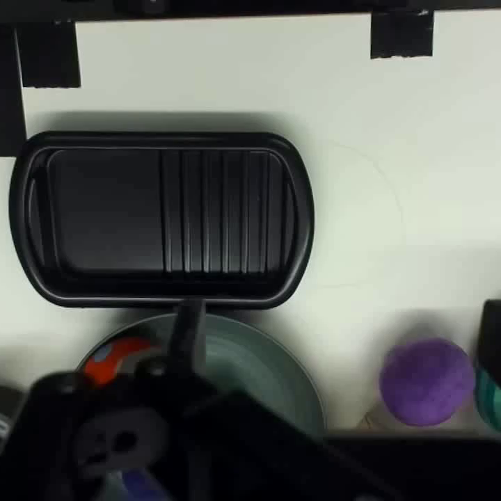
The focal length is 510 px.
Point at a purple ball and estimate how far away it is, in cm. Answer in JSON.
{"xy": [426, 380], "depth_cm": 42.8}
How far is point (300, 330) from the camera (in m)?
0.487
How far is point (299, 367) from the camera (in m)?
0.452
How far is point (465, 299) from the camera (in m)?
0.473
